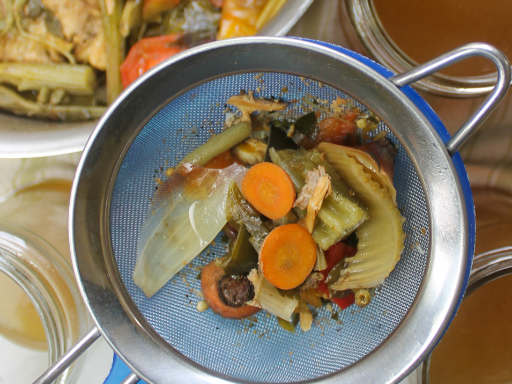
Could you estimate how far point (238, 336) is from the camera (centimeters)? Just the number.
30.0

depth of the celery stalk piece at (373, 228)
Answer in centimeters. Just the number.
27.7

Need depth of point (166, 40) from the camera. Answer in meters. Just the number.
0.322

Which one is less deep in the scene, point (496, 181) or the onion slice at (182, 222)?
onion slice at (182, 222)

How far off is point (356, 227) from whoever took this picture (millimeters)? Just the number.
273

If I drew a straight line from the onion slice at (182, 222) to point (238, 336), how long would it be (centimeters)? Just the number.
5.2

